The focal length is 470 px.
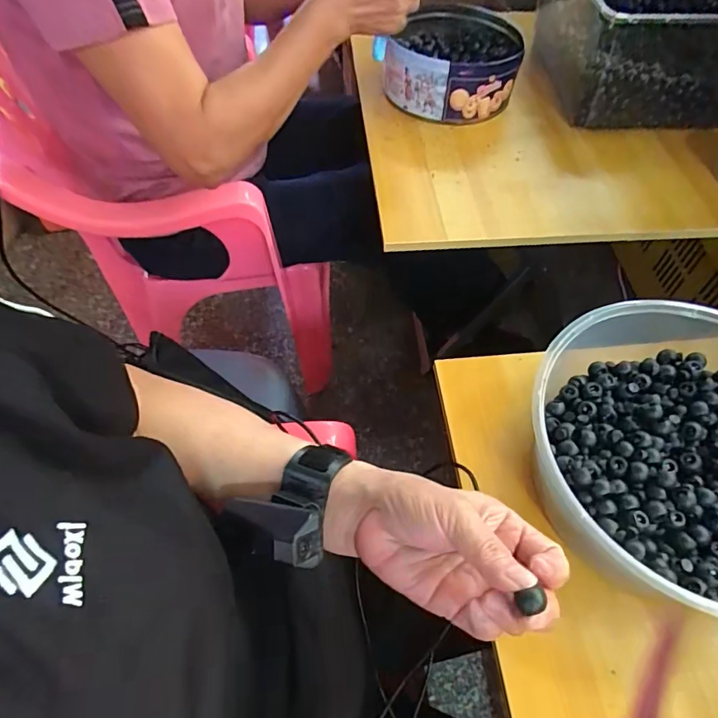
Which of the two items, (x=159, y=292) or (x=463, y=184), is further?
(x=159, y=292)

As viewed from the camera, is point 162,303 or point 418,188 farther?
point 162,303

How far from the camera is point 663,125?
2.248 ft

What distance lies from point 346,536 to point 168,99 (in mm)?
480

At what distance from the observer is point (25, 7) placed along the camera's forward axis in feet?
1.798

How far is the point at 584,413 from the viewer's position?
371mm

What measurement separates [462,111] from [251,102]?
30.5cm

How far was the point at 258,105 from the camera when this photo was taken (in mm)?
556

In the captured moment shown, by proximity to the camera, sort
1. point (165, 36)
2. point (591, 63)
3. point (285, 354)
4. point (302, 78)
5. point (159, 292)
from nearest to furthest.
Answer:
point (165, 36) → point (302, 78) → point (591, 63) → point (159, 292) → point (285, 354)

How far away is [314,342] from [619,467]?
2.340ft

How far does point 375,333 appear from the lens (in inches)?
49.08

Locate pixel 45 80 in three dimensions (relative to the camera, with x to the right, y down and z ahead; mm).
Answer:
(-390, -345, 655)

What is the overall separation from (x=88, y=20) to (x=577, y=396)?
0.592 metres

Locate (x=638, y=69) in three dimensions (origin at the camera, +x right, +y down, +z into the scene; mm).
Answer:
(369, -376, 637)

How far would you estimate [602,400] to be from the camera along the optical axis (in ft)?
1.238

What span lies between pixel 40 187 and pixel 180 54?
0.283m

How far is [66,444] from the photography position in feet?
0.695

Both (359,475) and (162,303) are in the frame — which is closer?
(359,475)

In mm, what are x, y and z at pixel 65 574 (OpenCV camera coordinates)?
(-115, 86, 187)

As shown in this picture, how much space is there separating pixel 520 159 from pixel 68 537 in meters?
0.671

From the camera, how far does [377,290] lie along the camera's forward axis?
1257mm

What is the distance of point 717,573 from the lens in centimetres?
28.6

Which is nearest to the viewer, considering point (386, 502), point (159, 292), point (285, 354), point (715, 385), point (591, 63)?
point (386, 502)
